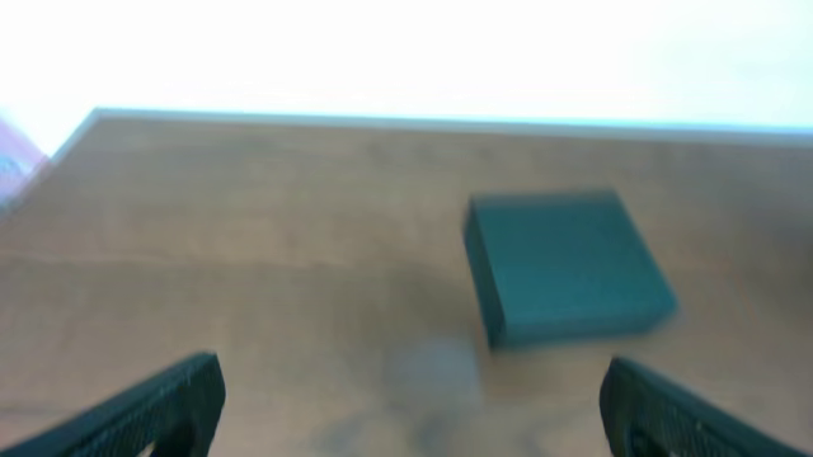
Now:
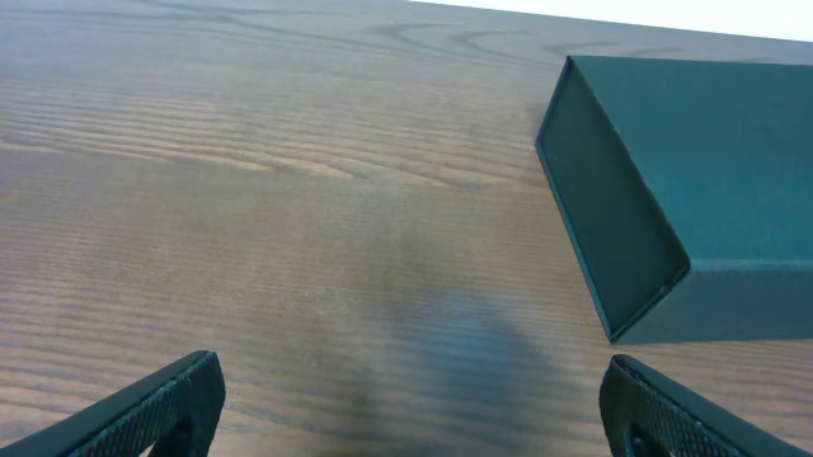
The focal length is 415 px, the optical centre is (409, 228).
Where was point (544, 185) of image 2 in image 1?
[464, 258]
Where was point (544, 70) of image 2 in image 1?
[472, 168]
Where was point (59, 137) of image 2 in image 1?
[188, 250]
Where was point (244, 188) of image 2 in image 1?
[298, 275]
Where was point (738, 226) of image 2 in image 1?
[530, 296]
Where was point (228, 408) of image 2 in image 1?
[312, 390]
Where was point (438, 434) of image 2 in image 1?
[406, 395]
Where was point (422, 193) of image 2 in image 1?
[395, 270]
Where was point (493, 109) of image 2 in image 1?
[437, 205]
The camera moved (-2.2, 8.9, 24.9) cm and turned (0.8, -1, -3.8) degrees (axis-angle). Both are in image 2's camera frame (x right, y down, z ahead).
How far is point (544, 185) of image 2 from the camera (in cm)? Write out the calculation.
Same point in image 1: (464, 258)
Lens distortion: small
Corrected for the turn = (464, 258) rotated by (-0.8, 1, 3.8) degrees = (469, 268)
Shift in y = 268 − 185 = 83 px
Pixels from centre = 268 − 228 = 40 px
Depth = (focal length × move down − pixels from centre × move ahead) ÷ shift = (415 × 8.9 − 40 × 24.9) ÷ 83 = (3693.5 − 996) ÷ 83 = 2697.5 ÷ 83 = 32.5 cm
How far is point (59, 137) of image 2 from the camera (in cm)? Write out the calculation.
Same point in image 1: (188, 250)
Lens distortion: small
Corrected for the turn = (188, 250) rotated by (-0.8, 1, 3.8) degrees = (196, 241)
Shift in x = 196 − 59 = 137 px
Pixels from centre = 196 − 409 = -213 px
Depth = (focal length × move right − pixels from centre × move ahead) ÷ shift = (415 × (-2.2) − (-213) × 24.9) ÷ 137 = (-913 − (-5303.7)) ÷ 137 = 4390.7 ÷ 137 = 32.0 cm
